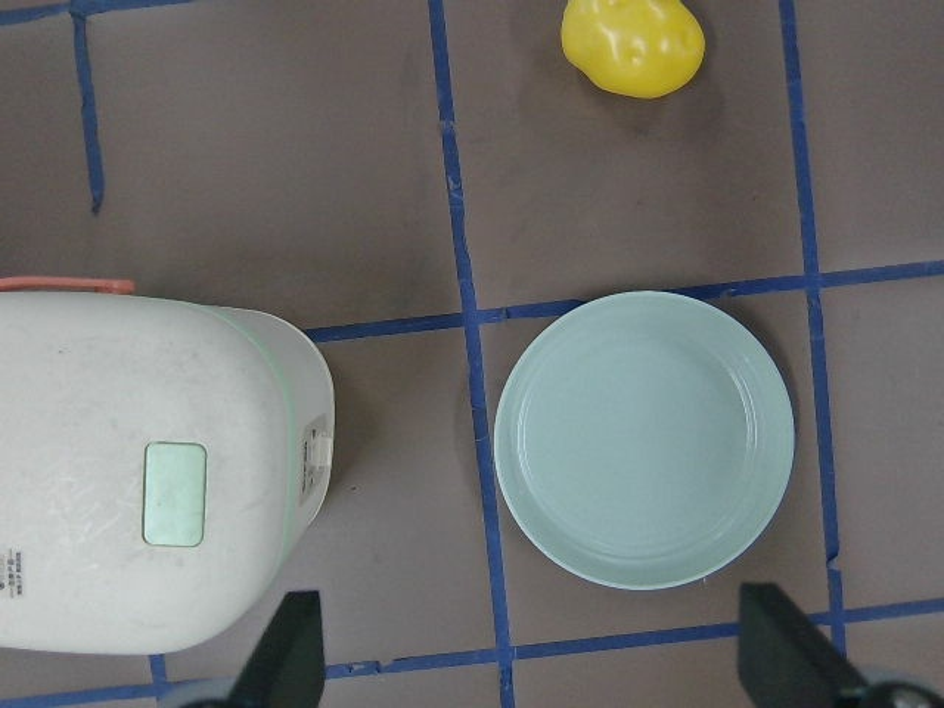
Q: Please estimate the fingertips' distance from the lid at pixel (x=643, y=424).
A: The distance separating the lid at pixel (x=643, y=424) from the fingertips is 33.2 centimeters.
